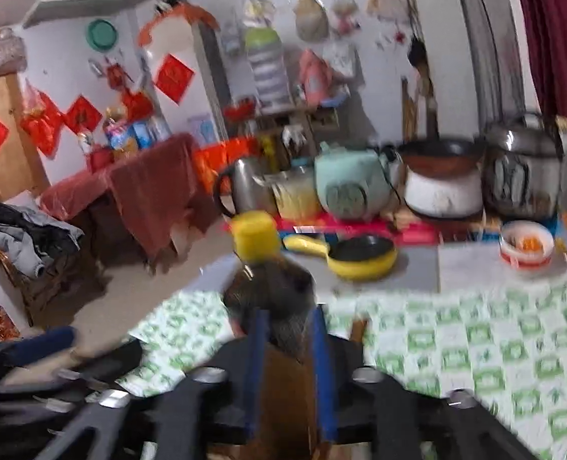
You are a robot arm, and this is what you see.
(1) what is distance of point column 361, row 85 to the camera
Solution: 2.085m
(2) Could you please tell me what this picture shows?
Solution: It shows a cluttered room in a home, seen past a robot's dark gripper, with a dark, yellow-capped bottle in front of a table of kitchen items.
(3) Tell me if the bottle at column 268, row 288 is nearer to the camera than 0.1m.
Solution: no
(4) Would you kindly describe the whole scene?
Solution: A dark mechanical gripper is in the foreground, near a dark bottle with a yellow cap and a table covered with a green-and-white patterned cloth. Behind it are kitchen items, including a kettle, a small yellow pan and several cooking appliances. Further back, a reddish cloth covers another piece of furniture, and red diamond-shaped decorations hang nearby.
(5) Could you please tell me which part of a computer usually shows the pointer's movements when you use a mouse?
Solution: The screen, or monitor.
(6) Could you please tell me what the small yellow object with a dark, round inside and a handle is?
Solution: It is a small frying pan.
